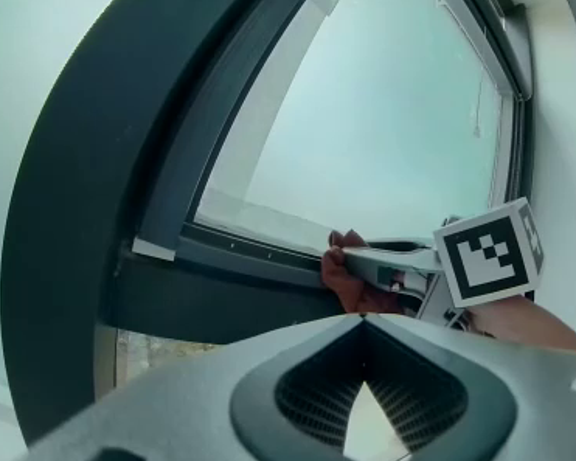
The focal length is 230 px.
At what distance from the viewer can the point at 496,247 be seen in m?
0.12

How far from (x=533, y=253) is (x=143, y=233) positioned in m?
0.29

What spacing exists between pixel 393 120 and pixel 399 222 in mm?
192

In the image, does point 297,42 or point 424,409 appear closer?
point 424,409

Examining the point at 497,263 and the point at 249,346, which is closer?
the point at 249,346

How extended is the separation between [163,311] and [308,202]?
211 mm

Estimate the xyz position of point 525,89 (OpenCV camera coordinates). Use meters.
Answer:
(0.818, -0.505, 0.463)

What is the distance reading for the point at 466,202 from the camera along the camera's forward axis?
50.5 centimetres

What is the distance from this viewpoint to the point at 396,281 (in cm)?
20.3

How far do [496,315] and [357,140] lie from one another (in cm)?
30.1

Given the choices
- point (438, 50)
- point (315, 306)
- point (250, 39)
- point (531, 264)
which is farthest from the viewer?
point (438, 50)

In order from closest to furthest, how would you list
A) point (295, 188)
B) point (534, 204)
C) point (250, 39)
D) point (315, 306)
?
point (250, 39) < point (315, 306) < point (295, 188) < point (534, 204)

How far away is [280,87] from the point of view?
0.915 ft

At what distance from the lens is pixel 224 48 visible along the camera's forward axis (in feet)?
0.56

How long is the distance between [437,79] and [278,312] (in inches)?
22.29

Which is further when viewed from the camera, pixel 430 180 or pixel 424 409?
pixel 430 180

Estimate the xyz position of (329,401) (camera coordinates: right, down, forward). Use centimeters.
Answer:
(1.3, 7.1, 8.7)

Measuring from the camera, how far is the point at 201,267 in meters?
0.21

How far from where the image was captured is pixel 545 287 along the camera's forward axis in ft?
1.43

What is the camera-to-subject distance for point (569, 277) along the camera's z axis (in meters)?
0.38

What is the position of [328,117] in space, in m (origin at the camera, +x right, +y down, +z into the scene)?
(0.052, -0.164, 0.313)

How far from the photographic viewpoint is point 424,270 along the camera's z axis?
0.17 m

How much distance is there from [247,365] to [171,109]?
0.17 metres
